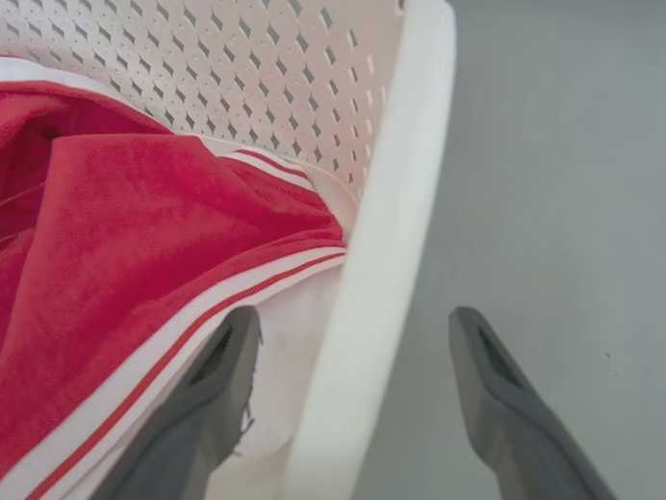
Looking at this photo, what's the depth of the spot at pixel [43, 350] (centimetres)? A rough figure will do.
14 cm, roughly.
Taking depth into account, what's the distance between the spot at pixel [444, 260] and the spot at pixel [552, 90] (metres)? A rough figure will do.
The distance is about 0.10 m.
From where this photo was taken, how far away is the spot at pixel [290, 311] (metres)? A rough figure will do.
About 0.17 m from the camera.
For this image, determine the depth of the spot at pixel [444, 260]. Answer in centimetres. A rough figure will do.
Somewhere near 22 cm.
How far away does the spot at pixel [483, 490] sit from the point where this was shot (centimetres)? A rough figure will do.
I'd estimate 19 cm.
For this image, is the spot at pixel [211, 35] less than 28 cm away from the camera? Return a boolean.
True
